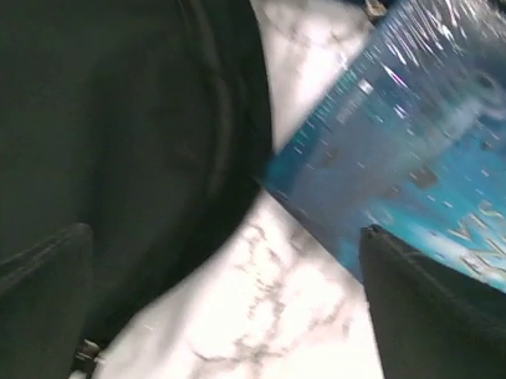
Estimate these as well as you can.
Question: which way to nudge the arm for the book @ 443,144, left or right
Answer: right

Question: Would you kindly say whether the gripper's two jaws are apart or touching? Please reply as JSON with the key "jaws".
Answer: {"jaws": "apart"}

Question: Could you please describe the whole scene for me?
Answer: A large, dark, fabric-like item lies on the left and a glossy, flat item with a shiny surface lies on the right. Both rest on a pale surface with a marble pattern. Two gripper fingers reach in from the lower corners, and the picture is somewhat blurry.

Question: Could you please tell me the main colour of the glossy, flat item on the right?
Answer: Mostly blue

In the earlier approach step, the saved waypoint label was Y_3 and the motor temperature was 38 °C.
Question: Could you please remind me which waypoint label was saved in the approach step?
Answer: Y_3

